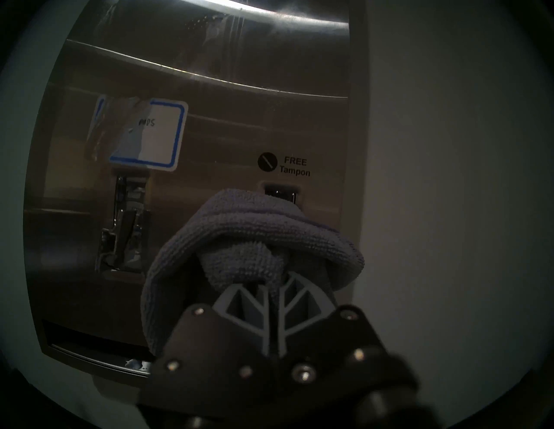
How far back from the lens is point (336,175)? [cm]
about 18.2 centimeters
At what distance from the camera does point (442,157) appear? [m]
about 0.263 meters
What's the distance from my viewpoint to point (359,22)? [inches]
about 9.5 inches
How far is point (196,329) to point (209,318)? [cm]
about 0.7 centimeters
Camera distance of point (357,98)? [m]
about 0.243 meters
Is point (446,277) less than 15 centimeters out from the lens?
no
